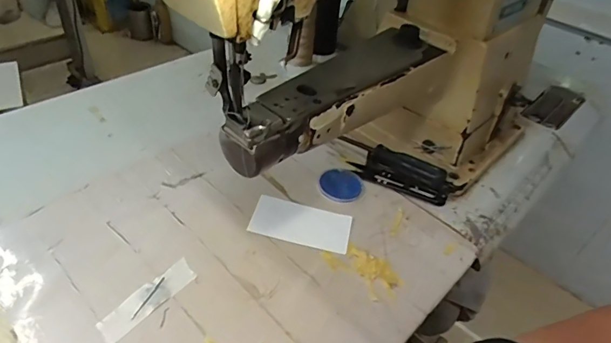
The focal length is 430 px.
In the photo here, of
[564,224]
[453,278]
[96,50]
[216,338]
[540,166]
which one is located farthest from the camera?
[96,50]

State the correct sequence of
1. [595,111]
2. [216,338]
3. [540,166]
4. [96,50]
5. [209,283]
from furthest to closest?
[96,50] > [595,111] > [540,166] > [209,283] > [216,338]

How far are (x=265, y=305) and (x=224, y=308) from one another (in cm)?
3.4

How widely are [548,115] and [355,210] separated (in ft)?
1.46

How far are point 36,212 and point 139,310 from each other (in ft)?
0.50

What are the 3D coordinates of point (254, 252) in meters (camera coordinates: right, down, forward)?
(-0.048, 0.076, 0.403)

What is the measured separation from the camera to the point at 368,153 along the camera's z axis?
509mm

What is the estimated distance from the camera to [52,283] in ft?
1.16

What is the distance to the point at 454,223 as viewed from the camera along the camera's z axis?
1.517 feet

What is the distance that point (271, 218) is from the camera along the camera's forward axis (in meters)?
0.43

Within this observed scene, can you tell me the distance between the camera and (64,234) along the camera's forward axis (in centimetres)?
38.8

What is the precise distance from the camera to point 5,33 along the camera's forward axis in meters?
1.44

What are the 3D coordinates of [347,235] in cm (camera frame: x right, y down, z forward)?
(4.2, 6.4, 42.8)

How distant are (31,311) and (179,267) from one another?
115 mm

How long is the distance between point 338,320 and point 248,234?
0.12 metres

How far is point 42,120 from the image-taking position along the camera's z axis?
51.1 centimetres

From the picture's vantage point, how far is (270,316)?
1.181ft

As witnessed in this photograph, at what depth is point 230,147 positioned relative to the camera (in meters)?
0.32

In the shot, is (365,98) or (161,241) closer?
(365,98)

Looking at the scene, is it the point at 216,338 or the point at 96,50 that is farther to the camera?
the point at 96,50

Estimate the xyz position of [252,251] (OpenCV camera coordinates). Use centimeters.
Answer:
(-5.0, 7.5, 40.4)

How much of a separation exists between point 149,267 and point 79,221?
87mm

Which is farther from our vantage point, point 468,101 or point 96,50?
point 96,50
